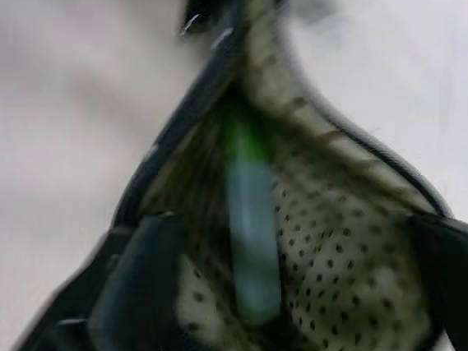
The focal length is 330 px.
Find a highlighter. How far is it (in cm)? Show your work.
Position in the image: (251, 237)
Edge pixels: (244, 120), (259, 325)
Size in the image = sqrt((259 - 244)^2 + (325 - 120)^2) = 206 px
Actual size: about 8.6 cm
Depth = focal length * actual size / size in the image = 330 * 8.6 / 206 = 13.8 cm
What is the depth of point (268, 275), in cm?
13.6
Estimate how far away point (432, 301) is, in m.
0.085
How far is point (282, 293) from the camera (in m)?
0.145
